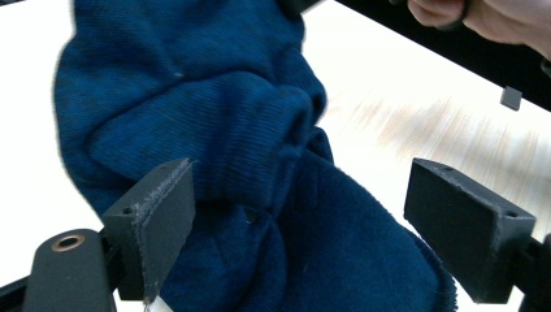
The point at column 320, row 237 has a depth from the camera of 16.8 centimetres.
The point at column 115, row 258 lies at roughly 6.3 centimetres from the camera.
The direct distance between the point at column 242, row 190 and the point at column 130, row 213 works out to 7.1 centimetres.
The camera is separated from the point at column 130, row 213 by 6.4 centimetres.
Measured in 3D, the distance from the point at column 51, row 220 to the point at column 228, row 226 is 13.0 centimetres.
